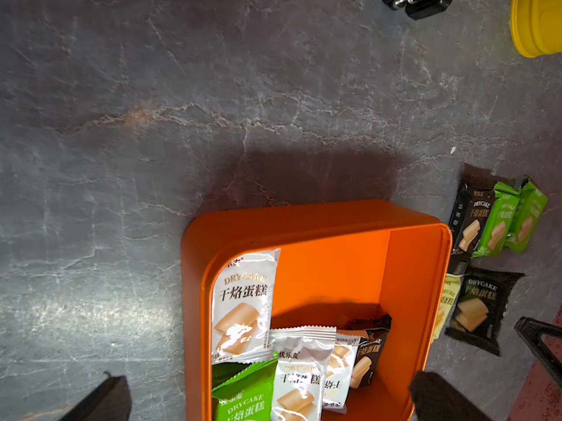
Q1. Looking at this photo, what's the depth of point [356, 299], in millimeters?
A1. 273mm.

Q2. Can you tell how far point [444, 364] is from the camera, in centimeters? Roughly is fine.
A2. 39cm.

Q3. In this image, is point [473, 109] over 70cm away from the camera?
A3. No.

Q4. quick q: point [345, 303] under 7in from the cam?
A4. No.

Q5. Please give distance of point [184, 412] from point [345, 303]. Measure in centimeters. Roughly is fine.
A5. 15cm.

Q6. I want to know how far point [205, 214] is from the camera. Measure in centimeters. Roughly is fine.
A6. 19cm.

